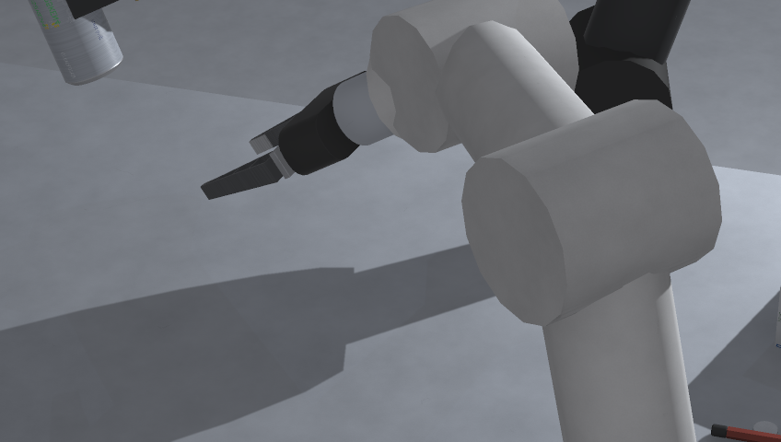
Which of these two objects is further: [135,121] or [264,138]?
[135,121]

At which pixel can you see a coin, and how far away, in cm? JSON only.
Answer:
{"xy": [765, 427], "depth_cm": 153.5}

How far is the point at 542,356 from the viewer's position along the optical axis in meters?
1.621

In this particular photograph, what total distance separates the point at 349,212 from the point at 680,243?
2.266 feet

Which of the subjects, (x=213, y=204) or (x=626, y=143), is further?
(x=213, y=204)

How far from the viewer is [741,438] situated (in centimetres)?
152.2

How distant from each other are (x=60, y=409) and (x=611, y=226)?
0.624m

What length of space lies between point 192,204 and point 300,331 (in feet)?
0.729

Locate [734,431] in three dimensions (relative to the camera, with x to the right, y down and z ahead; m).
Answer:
(0.262, 0.160, 1.523)

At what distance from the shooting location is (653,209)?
44.36 inches

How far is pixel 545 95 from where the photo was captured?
1.246m

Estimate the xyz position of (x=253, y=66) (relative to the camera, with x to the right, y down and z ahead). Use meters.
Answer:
(-0.255, -0.287, 3.727)

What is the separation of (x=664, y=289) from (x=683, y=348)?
0.472 meters

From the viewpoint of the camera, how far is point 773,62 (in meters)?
3.681

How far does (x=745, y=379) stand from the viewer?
1.588m

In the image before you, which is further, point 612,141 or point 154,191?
point 154,191

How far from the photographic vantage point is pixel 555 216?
3.610ft

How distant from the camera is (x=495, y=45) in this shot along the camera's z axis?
1.348m
